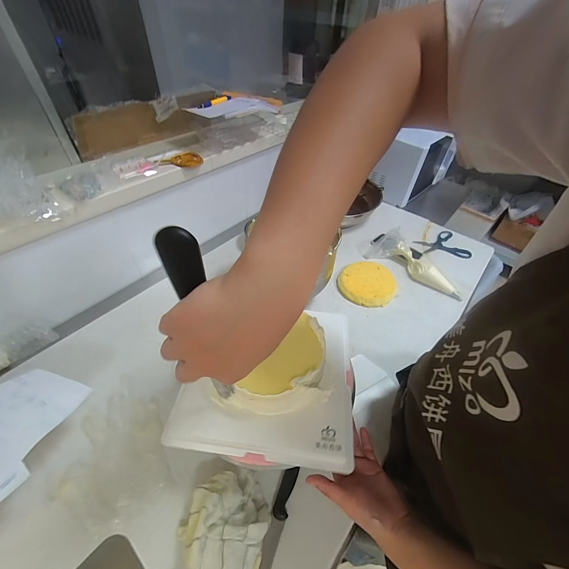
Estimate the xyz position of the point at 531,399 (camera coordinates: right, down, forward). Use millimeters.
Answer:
(200, 93, 223)

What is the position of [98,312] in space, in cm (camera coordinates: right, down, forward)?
(-52.4, 7.8, 77.8)

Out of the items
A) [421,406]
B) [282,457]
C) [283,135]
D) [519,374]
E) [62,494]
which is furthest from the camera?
[283,135]

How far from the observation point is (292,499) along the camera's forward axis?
0.476 meters

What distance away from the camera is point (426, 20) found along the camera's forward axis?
21.2cm

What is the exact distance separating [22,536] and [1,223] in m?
0.527

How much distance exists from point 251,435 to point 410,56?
1.522 feet

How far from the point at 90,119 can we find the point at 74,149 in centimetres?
9.7

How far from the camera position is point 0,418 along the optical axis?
40.5cm

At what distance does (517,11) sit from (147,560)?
738 millimetres

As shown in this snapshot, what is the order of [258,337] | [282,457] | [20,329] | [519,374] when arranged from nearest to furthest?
[258,337], [519,374], [282,457], [20,329]

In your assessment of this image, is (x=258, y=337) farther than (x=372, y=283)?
No

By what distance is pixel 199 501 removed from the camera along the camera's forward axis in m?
0.432

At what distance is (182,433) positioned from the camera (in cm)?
40.5

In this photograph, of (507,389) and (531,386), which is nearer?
(531,386)

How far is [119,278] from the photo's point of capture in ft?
2.655

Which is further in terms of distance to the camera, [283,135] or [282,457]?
[283,135]

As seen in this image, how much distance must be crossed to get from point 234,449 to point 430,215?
151.7 cm

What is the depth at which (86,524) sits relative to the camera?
432mm

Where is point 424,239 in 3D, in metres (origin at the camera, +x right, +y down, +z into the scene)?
(0.523, -0.169, 1.034)

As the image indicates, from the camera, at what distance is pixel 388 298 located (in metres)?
0.793

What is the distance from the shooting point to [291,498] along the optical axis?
477 millimetres

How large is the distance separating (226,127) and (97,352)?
0.722 m
